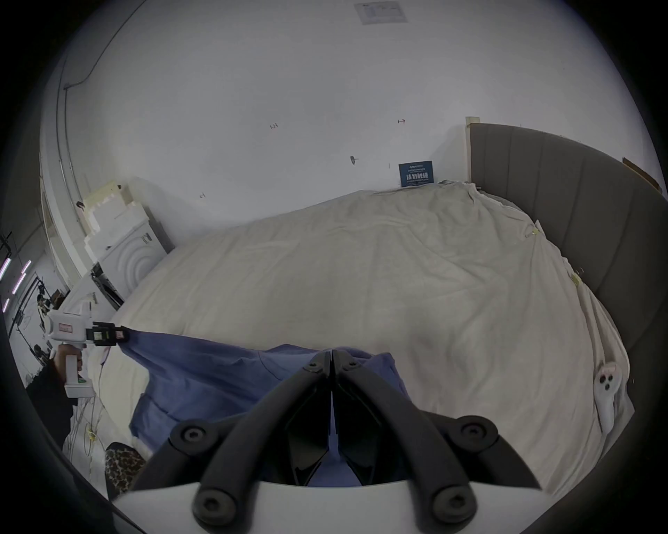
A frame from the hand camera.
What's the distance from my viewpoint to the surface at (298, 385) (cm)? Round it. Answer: 7 centimeters
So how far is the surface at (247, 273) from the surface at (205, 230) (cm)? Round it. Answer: 96 centimeters
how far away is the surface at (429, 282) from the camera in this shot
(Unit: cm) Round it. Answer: 37 centimeters
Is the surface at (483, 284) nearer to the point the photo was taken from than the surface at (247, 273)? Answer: yes
